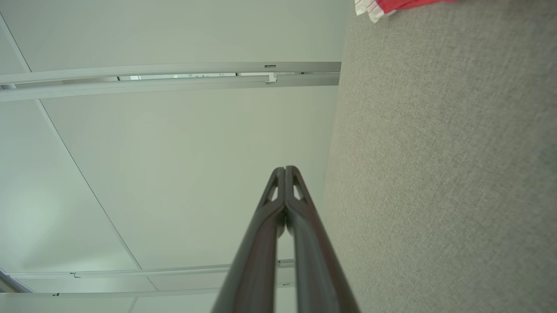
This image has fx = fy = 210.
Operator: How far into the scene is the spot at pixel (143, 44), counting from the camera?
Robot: 24.0 in
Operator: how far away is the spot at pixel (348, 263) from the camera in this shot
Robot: 13.6 in
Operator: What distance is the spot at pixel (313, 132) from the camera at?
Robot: 31.3 in
